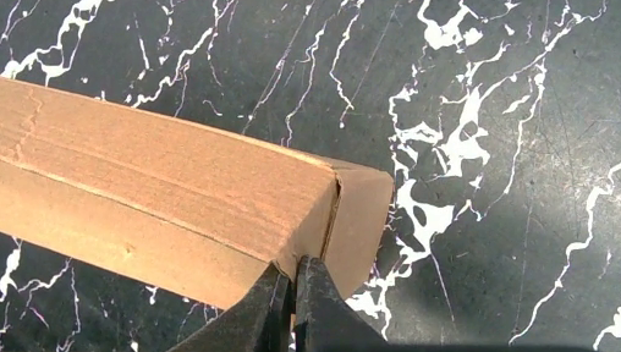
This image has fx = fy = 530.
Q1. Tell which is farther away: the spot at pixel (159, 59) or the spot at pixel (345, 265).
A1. spot at pixel (159, 59)

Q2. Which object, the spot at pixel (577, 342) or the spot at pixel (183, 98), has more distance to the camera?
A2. spot at pixel (183, 98)

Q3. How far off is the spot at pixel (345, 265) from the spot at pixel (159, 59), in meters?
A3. 0.164

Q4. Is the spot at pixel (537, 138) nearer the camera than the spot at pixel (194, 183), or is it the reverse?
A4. spot at pixel (194, 183)

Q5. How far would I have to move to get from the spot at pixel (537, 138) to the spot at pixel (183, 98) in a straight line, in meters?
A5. 0.174

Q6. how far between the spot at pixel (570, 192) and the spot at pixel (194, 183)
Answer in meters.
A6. 0.156

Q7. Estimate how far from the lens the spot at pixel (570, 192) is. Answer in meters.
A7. 0.219

